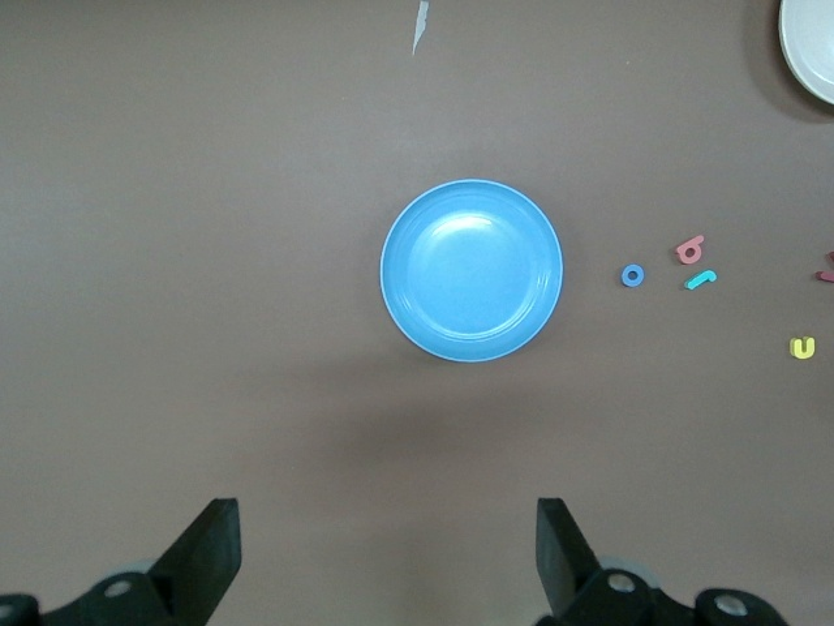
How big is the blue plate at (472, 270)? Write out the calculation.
Physical span ≈ 19.8 cm
Edge pixels: (406, 336), (536, 206)
Span in pixels = √((536 − 406)² + (336 − 206)²) = 184 px
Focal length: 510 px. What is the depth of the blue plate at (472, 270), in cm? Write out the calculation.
Depth = focal length × physical span / span in pixels = 510 × 19.8 / 184 = 54.9 cm
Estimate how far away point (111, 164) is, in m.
0.553
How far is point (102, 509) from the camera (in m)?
0.617
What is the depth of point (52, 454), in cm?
60.6
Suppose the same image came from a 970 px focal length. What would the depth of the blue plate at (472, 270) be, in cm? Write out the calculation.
Depth = focal length × physical span / span in pixels = 970 × 19.8 / 184 = 104.4 cm
